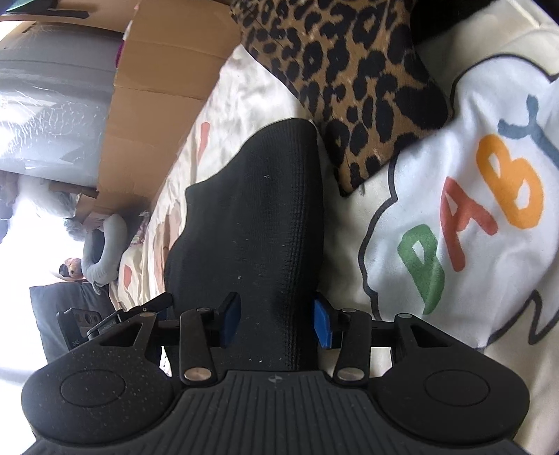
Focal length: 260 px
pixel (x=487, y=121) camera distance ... 8.7 centimetres
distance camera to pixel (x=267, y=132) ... 16.8 centimetres
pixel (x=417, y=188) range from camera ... 12.2 centimetres
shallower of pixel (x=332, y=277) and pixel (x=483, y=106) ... Pixel (x=483, y=106)
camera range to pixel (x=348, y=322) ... 8.8 centimetres
